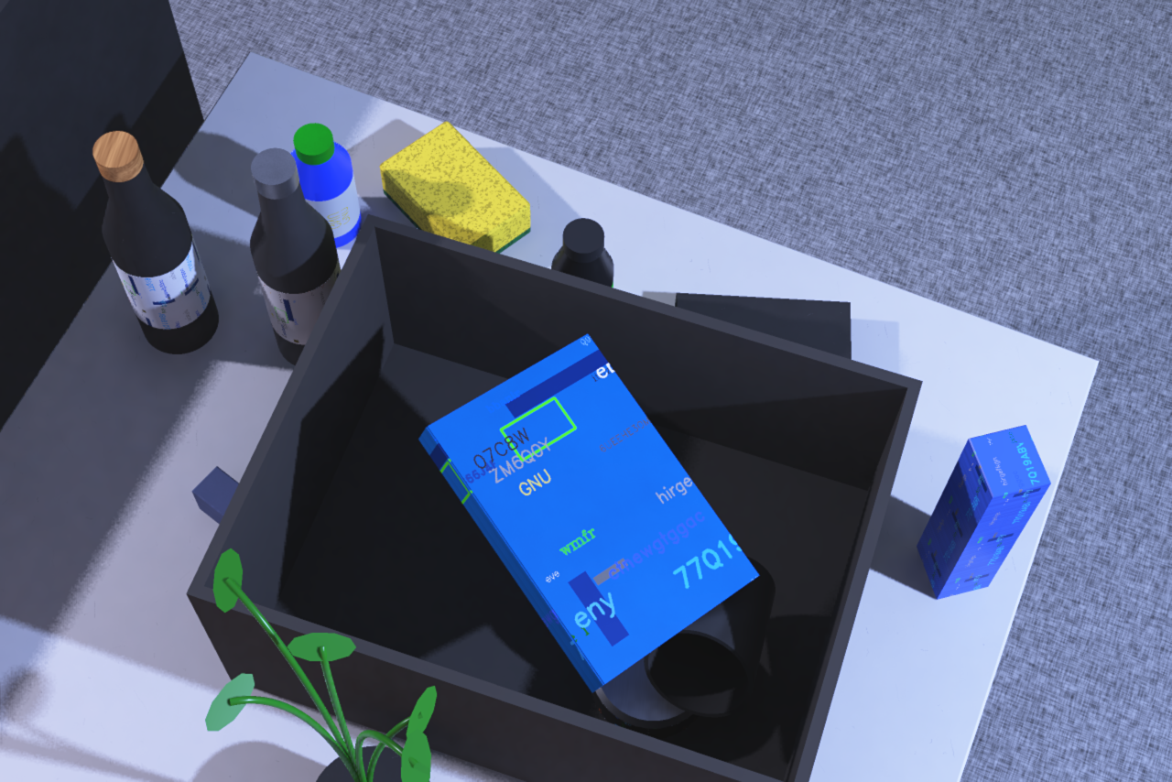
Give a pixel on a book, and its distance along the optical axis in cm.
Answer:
[588, 510], 112.1 cm

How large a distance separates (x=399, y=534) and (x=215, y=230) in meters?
0.313

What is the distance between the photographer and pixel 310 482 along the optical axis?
4.103ft

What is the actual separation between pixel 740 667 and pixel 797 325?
0.294 metres

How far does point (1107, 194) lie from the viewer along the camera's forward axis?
248.7 centimetres

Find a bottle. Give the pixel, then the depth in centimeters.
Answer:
(290, 252), 121.5 centimeters

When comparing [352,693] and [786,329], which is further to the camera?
[786,329]

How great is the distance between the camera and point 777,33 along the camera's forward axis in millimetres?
2613

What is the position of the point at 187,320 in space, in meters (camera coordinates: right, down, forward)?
(-0.303, -0.054, 1.318)

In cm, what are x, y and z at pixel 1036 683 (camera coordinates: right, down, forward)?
(55.6, 36.2, 214.7)

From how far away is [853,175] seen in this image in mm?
2495

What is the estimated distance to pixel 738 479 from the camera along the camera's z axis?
4.302 feet

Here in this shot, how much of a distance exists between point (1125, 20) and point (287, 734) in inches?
75.89

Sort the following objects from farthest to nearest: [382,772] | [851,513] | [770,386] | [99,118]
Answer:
1. [99,118]
2. [851,513]
3. [770,386]
4. [382,772]

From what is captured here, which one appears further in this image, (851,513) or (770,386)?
(851,513)

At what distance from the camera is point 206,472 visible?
1310 mm

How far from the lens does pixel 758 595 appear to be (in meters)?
1.182

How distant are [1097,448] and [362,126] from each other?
1.241 m

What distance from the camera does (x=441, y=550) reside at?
1.280 meters
